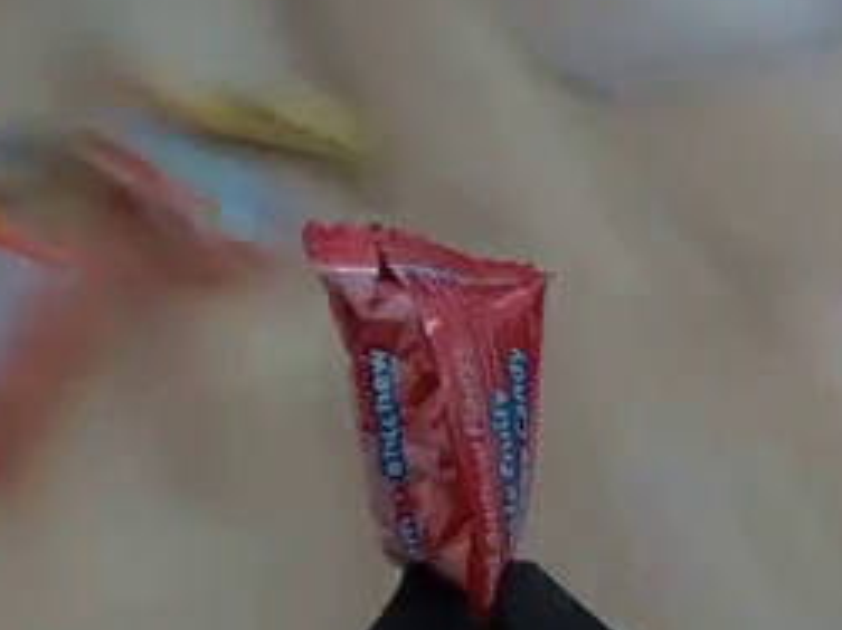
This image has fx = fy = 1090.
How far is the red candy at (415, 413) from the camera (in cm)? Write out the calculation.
Physical size ≈ 3.0 cm
Endpoints: (406, 559), (427, 242)
Size in the image = √((427 − 406)² + (559 − 242)²) = 318 px
Distance = focal length × physical size / size in the image = 1090 × 3.0 / 318 = 10.3 cm
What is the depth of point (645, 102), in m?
0.325
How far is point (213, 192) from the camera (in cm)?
30.4
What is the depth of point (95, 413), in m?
0.290
